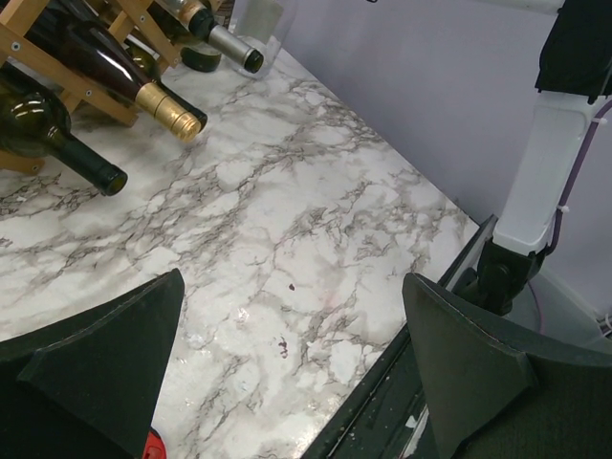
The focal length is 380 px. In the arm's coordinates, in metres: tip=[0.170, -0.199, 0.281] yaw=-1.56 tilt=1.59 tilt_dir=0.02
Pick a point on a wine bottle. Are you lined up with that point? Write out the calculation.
Wine bottle: pixel (67, 31)
Where the gripper would land if it went straight down: (181, 437)
Error right in the image: about -0.203 m
Error up in the image: about 0.306 m
Image right, in the arm's axes = (cos(yaw), sin(yaw)) = (cos(-1.56), sin(-1.56)) = (0.011, -1.000)
Image up, in the arm's axes = (-sin(yaw), cos(yaw)) = (1.000, 0.011)
Move = error right * image right + error up * image up = -0.203 * (0.011, -1.000) + 0.306 * (1.000, 0.011) = (0.304, 0.206) m
Goal = tip + move = (0.170, -0.199) + (0.304, 0.206) = (0.474, 0.007) m
Distance to move = sqrt(0.304^2 + 0.206^2) = 0.367 m
Lined up (within 0.02 m)? 0.367 >= 0.02, so no
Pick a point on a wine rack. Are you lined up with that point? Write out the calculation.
Wine rack: pixel (50, 69)
Where the gripper would land if it went straight down: (181, 437)
Error right in the image: about -0.207 m
Error up in the image: about 0.275 m
Image right, in the arm's axes = (cos(yaw), sin(yaw)) = (cos(-1.56), sin(-1.56)) = (0.011, -1.000)
Image up, in the arm's axes = (-sin(yaw), cos(yaw)) = (1.000, 0.011)
Move = error right * image right + error up * image up = -0.207 * (0.011, -1.000) + 0.275 * (1.000, 0.011) = (0.273, 0.210) m
Goal = tip + move = (0.170, -0.199) + (0.273, 0.210) = (0.443, 0.011) m
Distance to move = sqrt(0.273^2 + 0.210^2) = 0.344 m
Lined up (within 0.02 m)? 0.344 >= 0.02, so no
